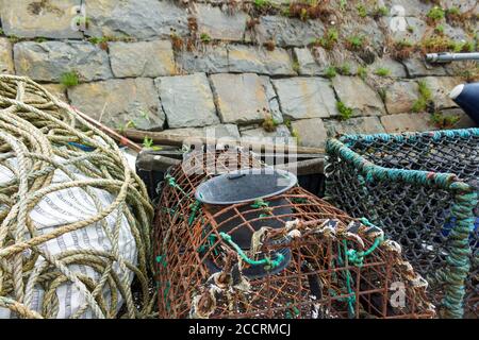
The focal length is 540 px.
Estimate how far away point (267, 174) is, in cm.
139.1
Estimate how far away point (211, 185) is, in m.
1.383
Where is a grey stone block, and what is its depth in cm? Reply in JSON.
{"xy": [61, 61], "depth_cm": 235.2}
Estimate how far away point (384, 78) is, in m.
3.109
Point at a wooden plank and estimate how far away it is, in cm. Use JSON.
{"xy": [211, 141], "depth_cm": 200.5}
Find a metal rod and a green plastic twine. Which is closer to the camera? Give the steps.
Metal rod: pixel (110, 132), depth ≈ 199.0 cm
Green plastic twine: pixel (250, 260), depth ≈ 113.3 cm
Depths: 113.3 < 199.0
Closer to the camera: green plastic twine
